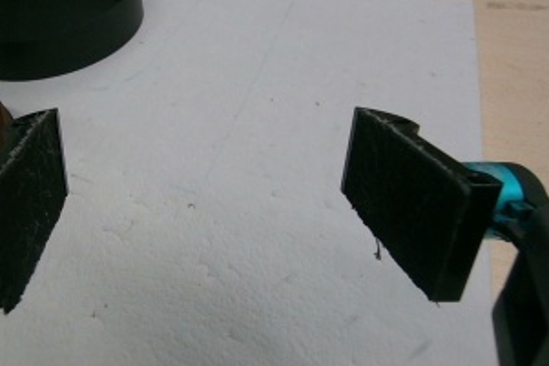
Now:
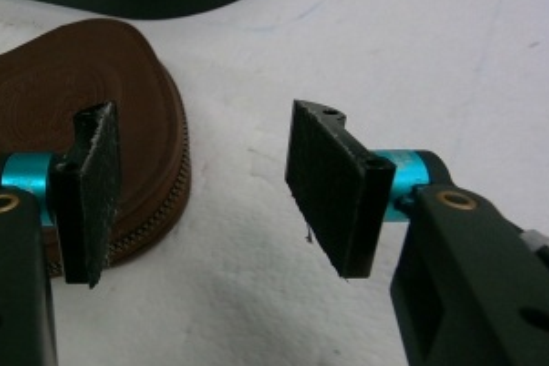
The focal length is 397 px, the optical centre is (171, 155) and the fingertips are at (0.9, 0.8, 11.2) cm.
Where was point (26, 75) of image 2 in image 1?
out of view
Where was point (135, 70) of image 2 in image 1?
out of view
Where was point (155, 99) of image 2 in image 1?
out of view
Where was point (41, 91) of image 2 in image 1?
out of view
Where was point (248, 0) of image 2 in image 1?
[93, 67]
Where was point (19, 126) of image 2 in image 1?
out of view
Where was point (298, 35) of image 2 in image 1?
[123, 93]
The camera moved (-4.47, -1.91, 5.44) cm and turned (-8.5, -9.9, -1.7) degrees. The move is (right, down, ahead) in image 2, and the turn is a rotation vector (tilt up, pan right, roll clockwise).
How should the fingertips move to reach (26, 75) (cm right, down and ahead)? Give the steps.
In image 1: out of view, so can't triangulate
Estimated depth: about 16.2 cm
Right of the camera = (x - centre x) * depth / focal length = (26 - 171) * 16.2 / 397 = -5.9 cm
Down from the camera = (y - centre y) * depth / focal length = (75 - 155) * 16.2 / 397 = -3.3 cm
Offset = (right, down, depth) - fingertips = (-5.9, -3.3, 16.2) - (0.9, 0.8, 11.2) = (-6.8, -4.1, 5.0) cm
Between the fingers? no
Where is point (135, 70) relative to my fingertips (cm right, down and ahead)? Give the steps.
In image 1: out of view, so can't triangulate
Estimated depth: about 15.3 cm
Right of the camera = (x - centre x) * depth / focal length = (135 - 171) * 15.3 / 397 = -1.4 cm
Down from the camera = (y - centre y) * depth / focal length = (70 - 155) * 15.3 / 397 = -3.3 cm
Offset = (right, down, depth) - fingertips = (-1.4, -3.3, 15.3) - (0.9, 0.8, 11.2) = (-2.3, -4.1, 4.1) cm
Between the fingers? no
